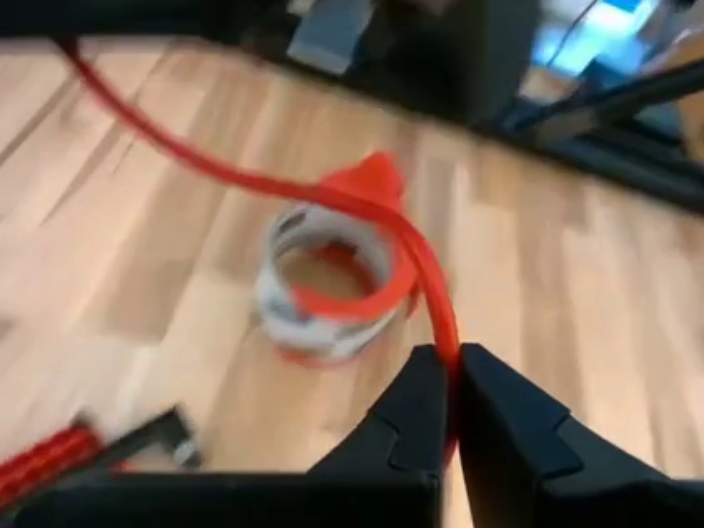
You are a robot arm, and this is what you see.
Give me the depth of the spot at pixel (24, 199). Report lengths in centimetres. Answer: Estimated at 32.8 cm.
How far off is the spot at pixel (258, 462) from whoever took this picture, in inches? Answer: Depth: 10.6 in.
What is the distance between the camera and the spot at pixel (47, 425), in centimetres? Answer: It's about 25.6 cm away.
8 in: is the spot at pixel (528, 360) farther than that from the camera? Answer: Yes.
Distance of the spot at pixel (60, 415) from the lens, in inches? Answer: About 10.2 in.
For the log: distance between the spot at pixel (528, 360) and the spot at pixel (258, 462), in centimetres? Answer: About 18.6 cm, straight-line.
